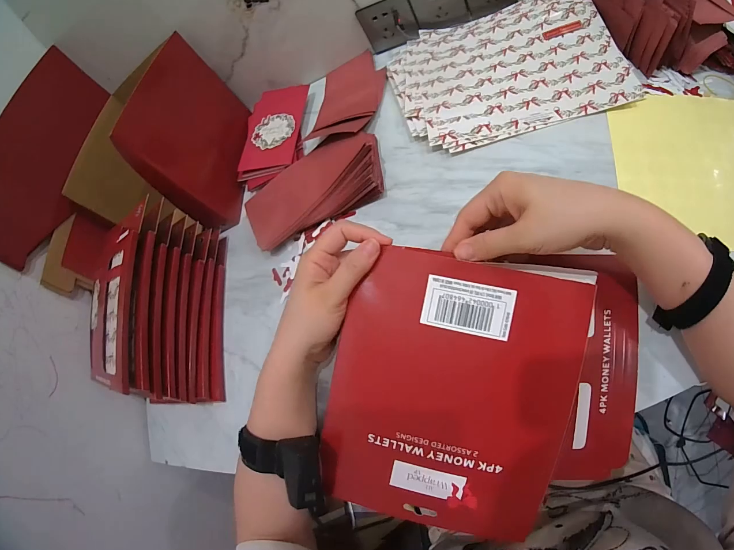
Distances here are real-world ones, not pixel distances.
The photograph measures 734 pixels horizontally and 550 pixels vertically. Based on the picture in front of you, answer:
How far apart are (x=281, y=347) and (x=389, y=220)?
181 millimetres

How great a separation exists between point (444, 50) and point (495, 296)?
1.251 ft

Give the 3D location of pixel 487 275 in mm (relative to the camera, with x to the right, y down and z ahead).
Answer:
(92, 1, 262)

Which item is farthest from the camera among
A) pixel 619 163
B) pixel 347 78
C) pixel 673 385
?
pixel 347 78

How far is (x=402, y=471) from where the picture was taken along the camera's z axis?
27.0cm

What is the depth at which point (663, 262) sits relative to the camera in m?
0.172

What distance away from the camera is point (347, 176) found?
0.389 meters

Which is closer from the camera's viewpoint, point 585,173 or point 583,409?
point 583,409

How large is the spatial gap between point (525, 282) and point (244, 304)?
34.5 cm

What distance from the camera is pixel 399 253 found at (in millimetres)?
291

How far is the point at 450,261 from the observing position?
0.274 metres

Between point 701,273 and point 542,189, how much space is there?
0.429 ft

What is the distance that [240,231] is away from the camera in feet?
1.632

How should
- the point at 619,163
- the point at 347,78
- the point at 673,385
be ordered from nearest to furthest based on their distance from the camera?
the point at 673,385 < the point at 619,163 < the point at 347,78

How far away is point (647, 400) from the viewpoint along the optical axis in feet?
0.692

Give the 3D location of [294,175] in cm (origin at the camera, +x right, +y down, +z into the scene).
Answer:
(-9.8, -12.6, 44.6)

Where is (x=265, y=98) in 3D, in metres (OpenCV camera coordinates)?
(-0.185, -0.289, 0.532)

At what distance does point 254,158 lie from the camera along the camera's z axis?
48.8 cm

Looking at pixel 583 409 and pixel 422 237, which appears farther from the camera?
pixel 422 237

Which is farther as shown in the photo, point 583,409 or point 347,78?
point 347,78

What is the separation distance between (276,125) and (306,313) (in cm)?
34.2

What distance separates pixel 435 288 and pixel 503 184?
9.7 cm

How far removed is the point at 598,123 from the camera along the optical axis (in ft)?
1.006
